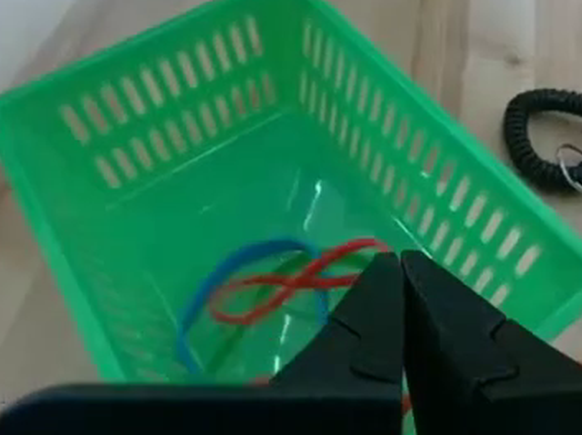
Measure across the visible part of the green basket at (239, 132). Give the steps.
True size ≈ 11.3 cm
Edges: (69, 308), (465, 132)
Size in pixels = √((465 − 69)² + (308 − 132)²) = 433 px
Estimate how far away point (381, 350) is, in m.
0.065
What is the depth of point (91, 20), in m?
0.265
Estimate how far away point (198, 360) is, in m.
0.174
